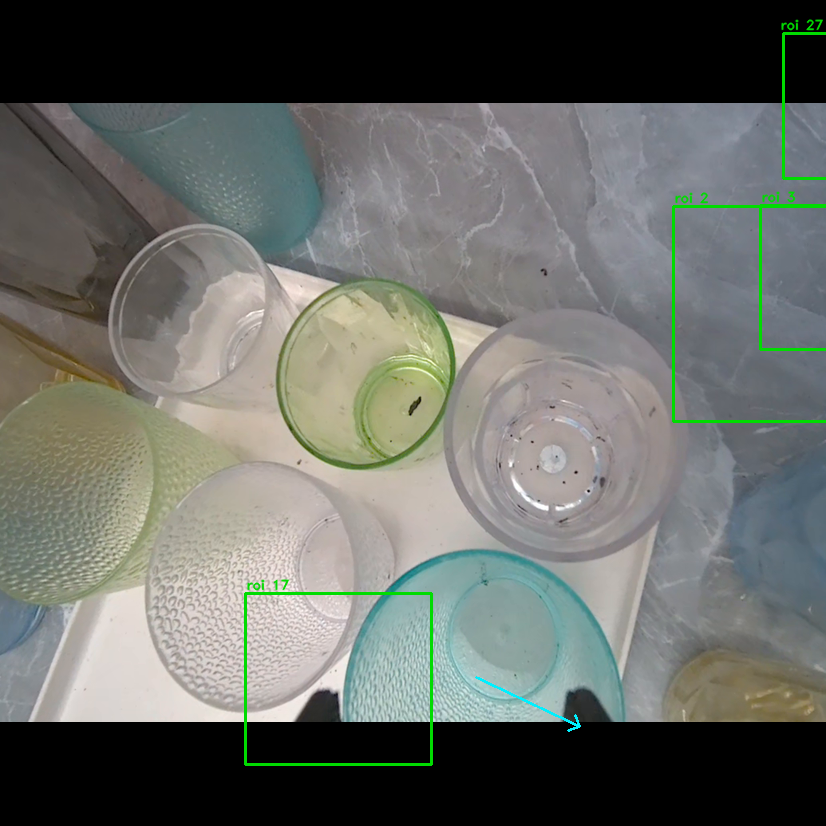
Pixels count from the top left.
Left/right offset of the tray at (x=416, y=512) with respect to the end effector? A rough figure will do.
Left: 2 centimeters

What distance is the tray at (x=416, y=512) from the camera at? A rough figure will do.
28 centimeters

